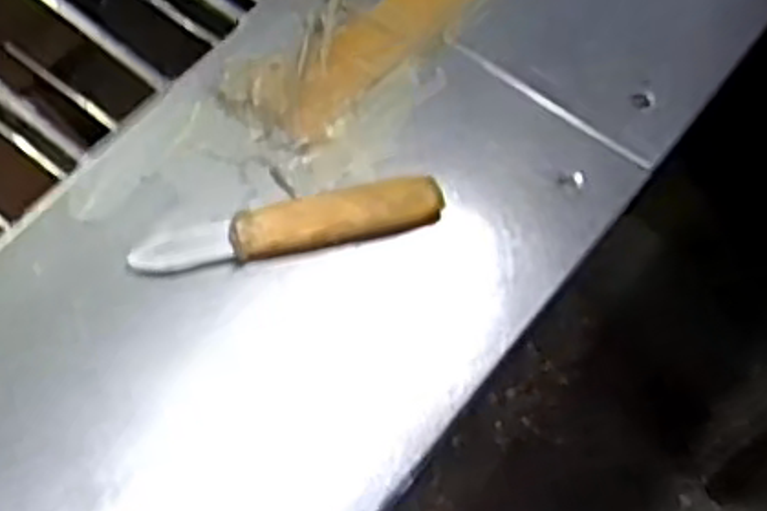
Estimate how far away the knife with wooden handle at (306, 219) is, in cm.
54.0
